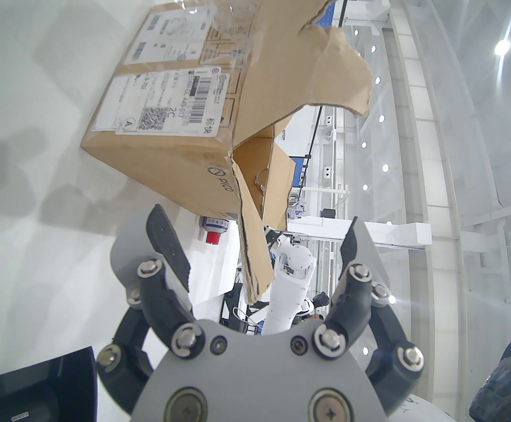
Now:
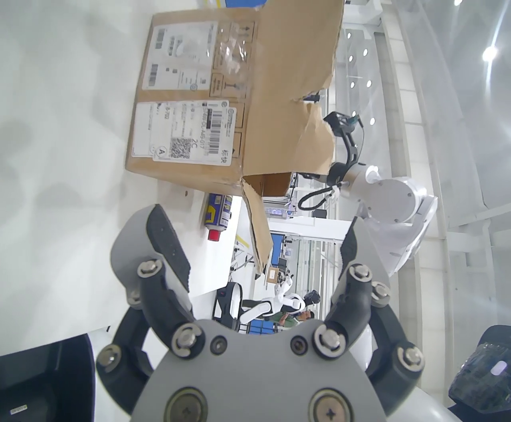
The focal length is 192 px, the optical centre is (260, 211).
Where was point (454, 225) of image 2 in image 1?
[468, 224]
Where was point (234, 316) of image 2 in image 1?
[242, 317]
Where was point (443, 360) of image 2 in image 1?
[456, 364]
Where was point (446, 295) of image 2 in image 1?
[459, 297]
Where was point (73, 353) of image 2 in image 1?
[74, 358]
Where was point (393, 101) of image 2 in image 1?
[403, 97]
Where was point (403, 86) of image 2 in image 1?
[413, 82]
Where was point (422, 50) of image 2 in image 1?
[431, 45]
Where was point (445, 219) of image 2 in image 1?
[459, 219]
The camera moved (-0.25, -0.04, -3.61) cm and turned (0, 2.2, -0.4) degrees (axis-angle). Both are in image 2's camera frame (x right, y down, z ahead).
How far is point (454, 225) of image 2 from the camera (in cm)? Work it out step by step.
Same point in image 1: (468, 224)
Lens distortion: too large to triangulate
Estimated depth: about 429.1 cm
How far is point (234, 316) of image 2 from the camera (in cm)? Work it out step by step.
Same point in image 1: (242, 317)
Lens distortion: small
With the camera's turn undone = (242, 317) rotated by (0, -2.2, 0.4) degrees = (234, 317)
Disparity in y = 317 - 316 = 1 px, too small to triangulate
Estimated depth: about 271.7 cm
